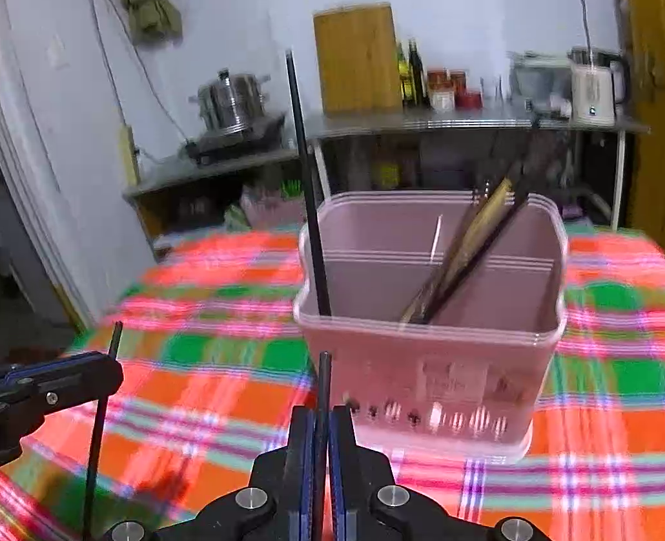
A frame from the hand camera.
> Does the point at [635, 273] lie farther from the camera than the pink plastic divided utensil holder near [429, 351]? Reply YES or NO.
YES
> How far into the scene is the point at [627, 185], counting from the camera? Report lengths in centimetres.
113.9 cm
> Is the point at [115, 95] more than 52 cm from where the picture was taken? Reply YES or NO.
YES
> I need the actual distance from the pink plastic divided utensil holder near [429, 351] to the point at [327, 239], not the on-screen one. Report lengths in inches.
4.0 in
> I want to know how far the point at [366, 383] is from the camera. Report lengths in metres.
0.226 m
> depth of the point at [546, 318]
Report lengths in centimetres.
19.3 cm
